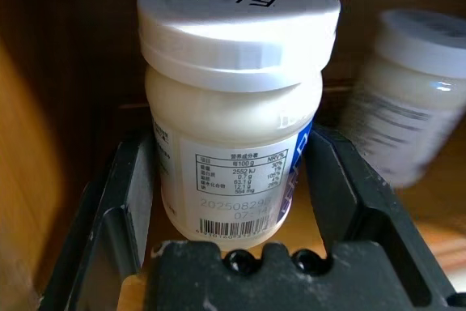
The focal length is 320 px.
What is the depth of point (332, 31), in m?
0.073
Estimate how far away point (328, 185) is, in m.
0.086
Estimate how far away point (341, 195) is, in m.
0.076
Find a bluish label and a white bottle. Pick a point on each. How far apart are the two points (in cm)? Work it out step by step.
Bluish label: at (302, 136), depth ≈ 8.5 cm
White bottle: at (236, 45), depth ≈ 6.3 cm
Gap across the image ≈ 2.7 cm
Depth gap = 8.5 - 6.3 = 2.2 cm
Distance = sqrt(gap across the image^2 + depth gap^2) = sqrt(2.7^2 + 2.2^2) = 3.5 cm
